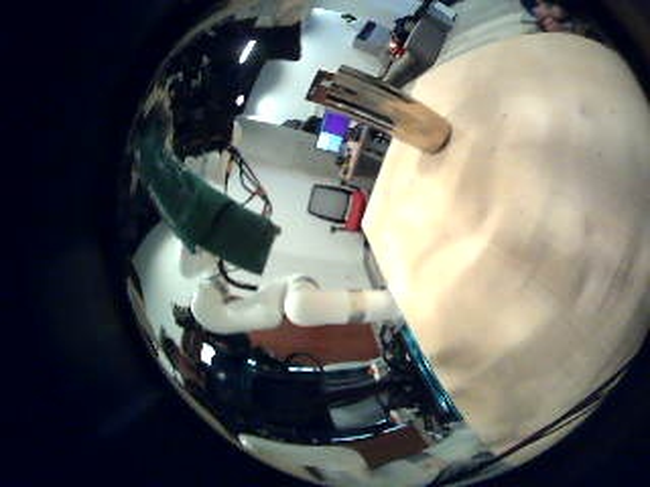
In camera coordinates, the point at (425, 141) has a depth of 0.318 m.
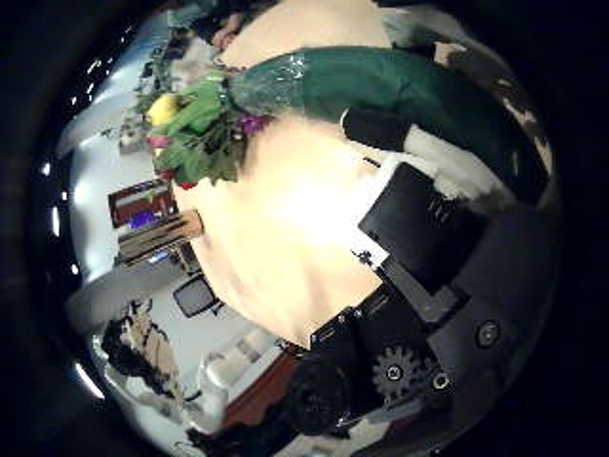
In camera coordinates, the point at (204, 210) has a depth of 0.361 m.
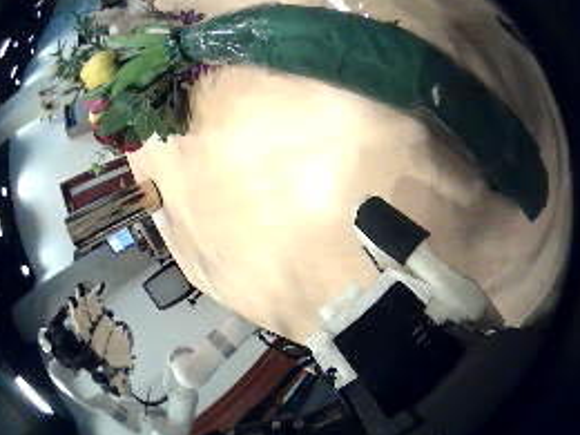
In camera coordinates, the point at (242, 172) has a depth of 0.173 m.
